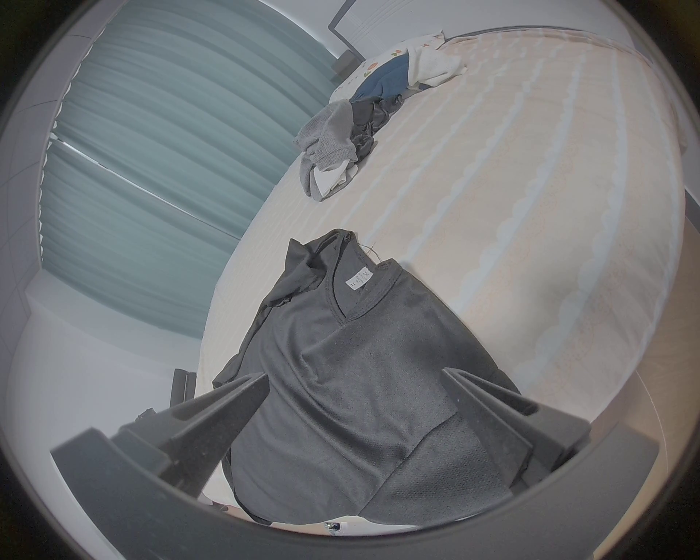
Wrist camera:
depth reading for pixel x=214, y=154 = 107.2 centimetres
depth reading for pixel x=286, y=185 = 86.1 centimetres
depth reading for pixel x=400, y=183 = 25.5 centimetres
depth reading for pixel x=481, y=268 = 14.1 centimetres
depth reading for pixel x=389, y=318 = 18.1 centimetres
